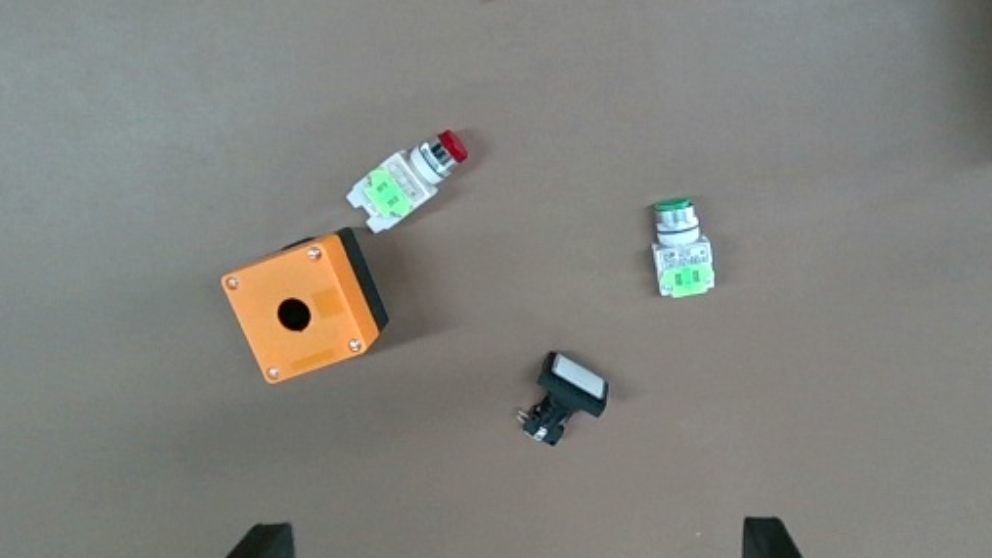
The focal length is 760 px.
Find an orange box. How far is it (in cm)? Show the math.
Position in the image: (312, 312)
Edges: (244, 334), (373, 281)
Apparent size = √((373 - 244)² + (334 - 281)²) = 139 px
True size ≈ 8.8 cm
Distance = focal length · true size / apparent size = 760 · 8.8 / 139 = 48.1 cm
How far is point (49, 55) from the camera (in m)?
0.508
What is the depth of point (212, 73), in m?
0.510
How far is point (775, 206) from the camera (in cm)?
52.8
